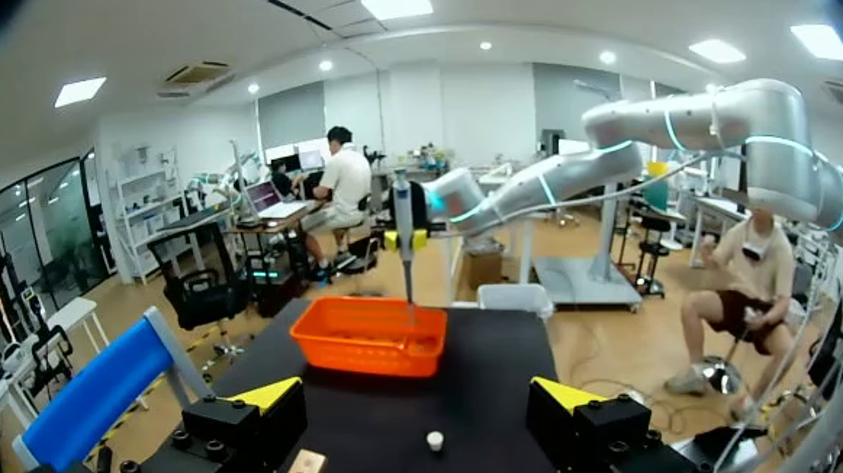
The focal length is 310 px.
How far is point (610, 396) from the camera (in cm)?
124.7
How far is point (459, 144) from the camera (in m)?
4.87
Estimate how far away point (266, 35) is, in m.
2.34
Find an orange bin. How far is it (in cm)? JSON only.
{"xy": [351, 324], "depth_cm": 68.7}
